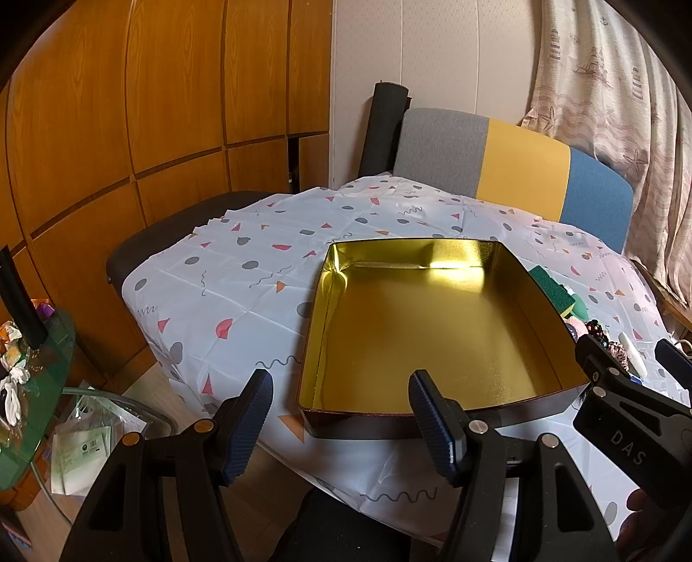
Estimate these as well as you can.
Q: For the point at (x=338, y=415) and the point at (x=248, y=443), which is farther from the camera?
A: the point at (x=338, y=415)
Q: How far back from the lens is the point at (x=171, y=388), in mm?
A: approximately 783 mm
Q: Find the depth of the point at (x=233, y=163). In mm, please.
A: approximately 884 mm
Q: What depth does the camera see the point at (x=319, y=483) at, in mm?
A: approximately 215 mm
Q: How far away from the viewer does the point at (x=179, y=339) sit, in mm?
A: approximately 308 mm
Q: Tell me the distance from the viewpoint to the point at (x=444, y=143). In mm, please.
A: approximately 901 mm
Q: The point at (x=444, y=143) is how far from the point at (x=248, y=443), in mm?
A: approximately 1179 mm
